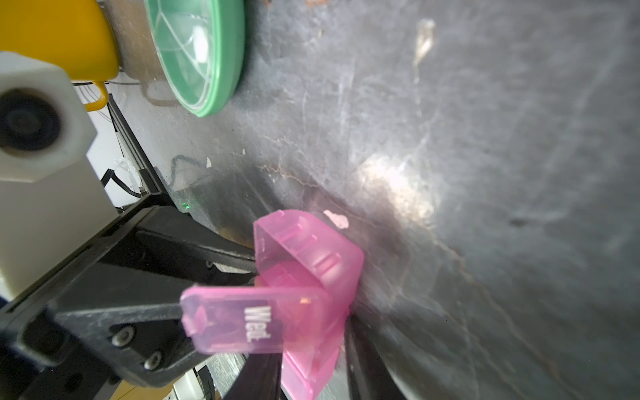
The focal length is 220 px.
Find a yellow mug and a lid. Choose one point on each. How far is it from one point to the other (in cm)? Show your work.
Yellow mug: at (58, 32), depth ~ 21.3 cm
Lid: at (234, 320), depth ~ 7.2 cm
Difference across the image ~ 28.6 cm
Depth difference = 21.3 - 7.2 = 14.1 cm
Total distance = sqrt(difference across the image**2 + depth difference**2) = sqrt(28.6**2 + 14.1**2) = 31.9 cm
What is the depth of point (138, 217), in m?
0.124
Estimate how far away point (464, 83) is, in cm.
4.5
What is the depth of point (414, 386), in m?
0.080
